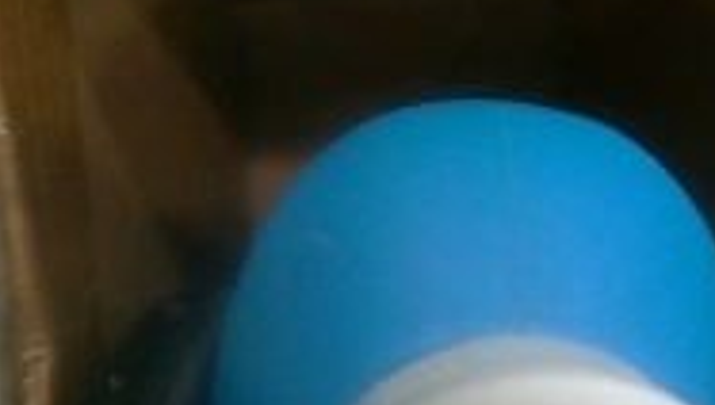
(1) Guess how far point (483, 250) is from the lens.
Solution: 7.5 centimetres.
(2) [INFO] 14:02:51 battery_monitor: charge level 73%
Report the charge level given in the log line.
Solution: 73%
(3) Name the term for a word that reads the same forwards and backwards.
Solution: A palindrome
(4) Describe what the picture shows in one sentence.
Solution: A smooth, rounded blue object with a curved white part at the bottom fills much of a blurry close-up, against a dark brown background.
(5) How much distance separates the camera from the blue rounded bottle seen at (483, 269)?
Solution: 7.4 centimetres.
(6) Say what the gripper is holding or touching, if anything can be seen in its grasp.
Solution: Nothing that can be seen
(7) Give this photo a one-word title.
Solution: Blue
